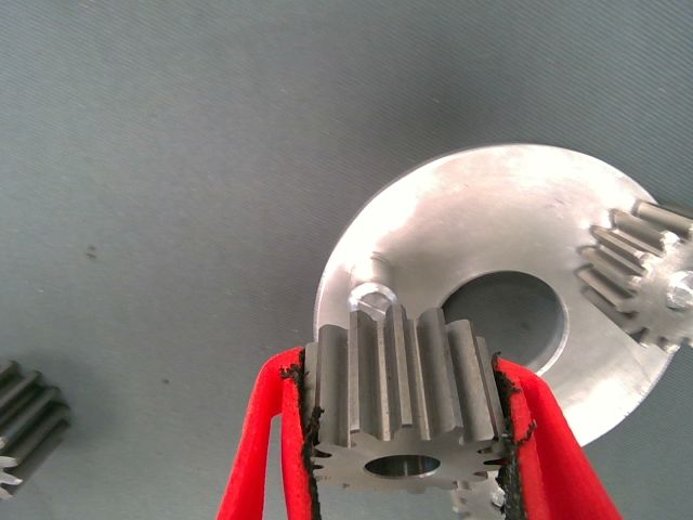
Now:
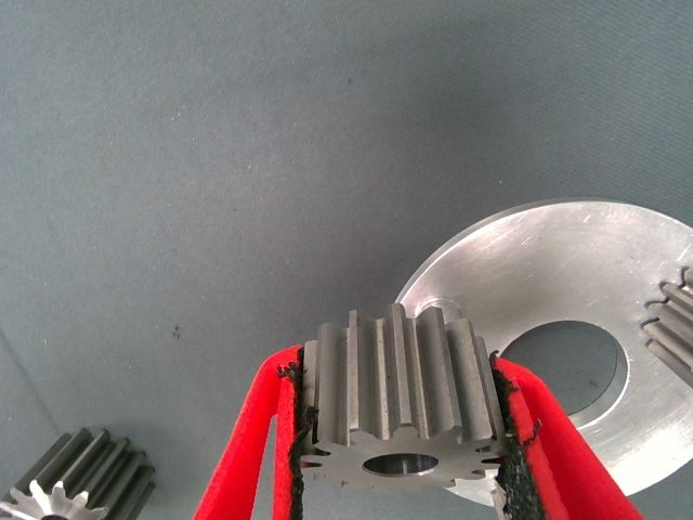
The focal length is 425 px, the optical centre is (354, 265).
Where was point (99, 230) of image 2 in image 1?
[2, 130]
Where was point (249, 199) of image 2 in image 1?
[170, 106]
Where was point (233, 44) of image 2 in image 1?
out of view
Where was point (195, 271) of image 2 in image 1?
[111, 184]
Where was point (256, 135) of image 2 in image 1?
[177, 33]
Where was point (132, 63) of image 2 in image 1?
out of view
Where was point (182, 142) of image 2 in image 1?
[96, 34]
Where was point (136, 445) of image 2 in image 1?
[49, 379]
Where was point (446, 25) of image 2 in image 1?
out of view
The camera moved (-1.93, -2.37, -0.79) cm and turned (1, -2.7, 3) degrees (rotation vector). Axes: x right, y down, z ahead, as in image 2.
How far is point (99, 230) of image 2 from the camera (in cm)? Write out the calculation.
Match in image 1: (2, 130)
Lens distortion: small
With the camera's turn undone = (2, 130) rotated by (-1, 2.7, -3) degrees = (30, 160)
Parallax in y = 160 - 230 = -70 px
Pixels from centre = 160 - 265 = -105 px
Depth = (focal length × move down - pixels from centre × move ahead) / parallax = (425 × (-2.37) - (-105) × (-0.79)) / (-70) = (-1007.25 - 82.95) / (-70) = -1090.2 / (-70) = 15.6 cm
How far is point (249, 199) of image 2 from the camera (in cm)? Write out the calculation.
Match in image 1: (170, 106)
Lens distortion: small
With the camera's turn undone = (170, 106) rotated by (-1, 2.7, -3) degrees = (187, 126)
Parallax in y = 126 - 199 = -73 px
Pixels from centre = 126 - 265 = -139 px
Depth = (focal length × move down - pixels from centre × move ahead) / parallax = (425 × (-2.37) - (-139) × (-0.79)) / (-73) = (-1007.25 - 109.81) / (-73) = -1117.06 / (-73) = 15.3 cm
